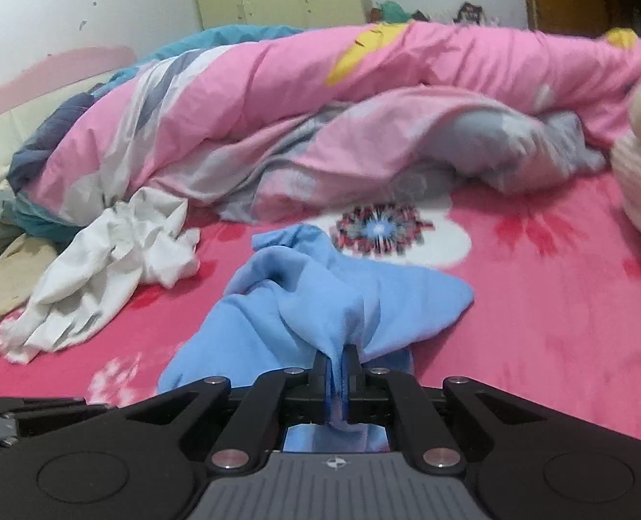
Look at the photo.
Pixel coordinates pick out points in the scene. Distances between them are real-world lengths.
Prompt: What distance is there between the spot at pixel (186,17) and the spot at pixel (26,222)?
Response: 198.2 centimeters

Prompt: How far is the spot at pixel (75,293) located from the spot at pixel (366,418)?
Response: 48.3 centimeters

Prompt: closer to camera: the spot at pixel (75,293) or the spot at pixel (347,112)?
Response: the spot at pixel (75,293)

